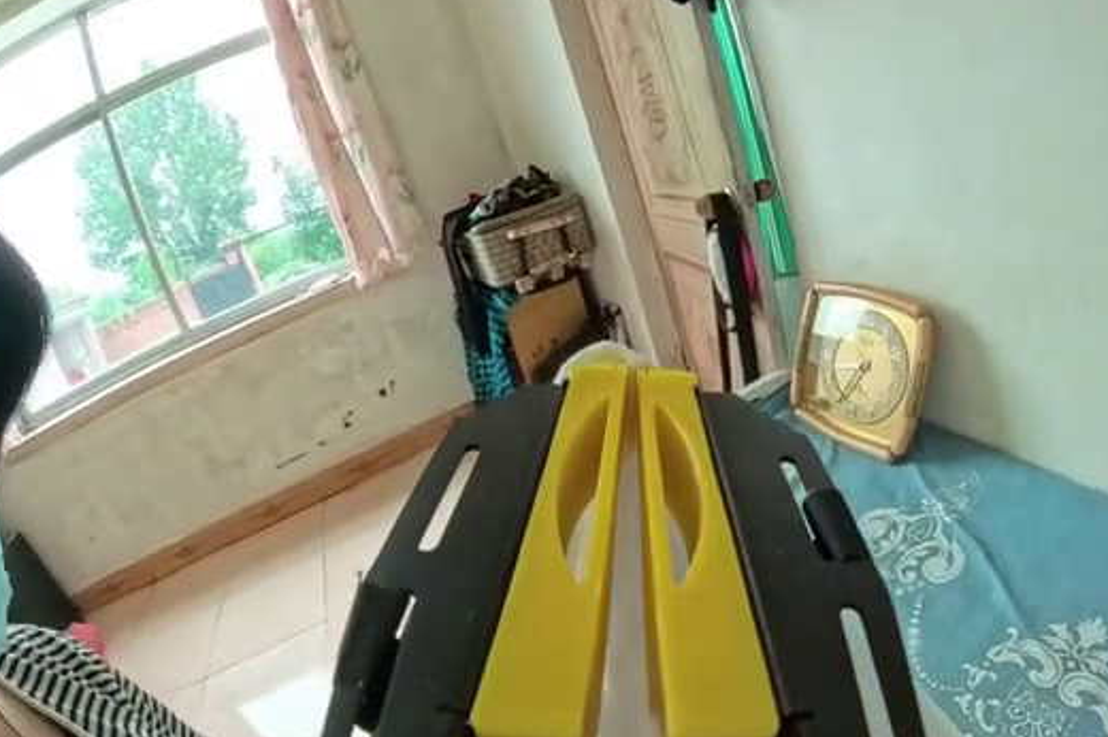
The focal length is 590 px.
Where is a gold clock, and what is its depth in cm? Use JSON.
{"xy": [864, 356], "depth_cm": 136.9}
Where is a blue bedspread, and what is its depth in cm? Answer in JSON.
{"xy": [1077, 612], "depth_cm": 77.0}
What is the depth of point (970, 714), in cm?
71.0
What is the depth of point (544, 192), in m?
2.60
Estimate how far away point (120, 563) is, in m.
2.85
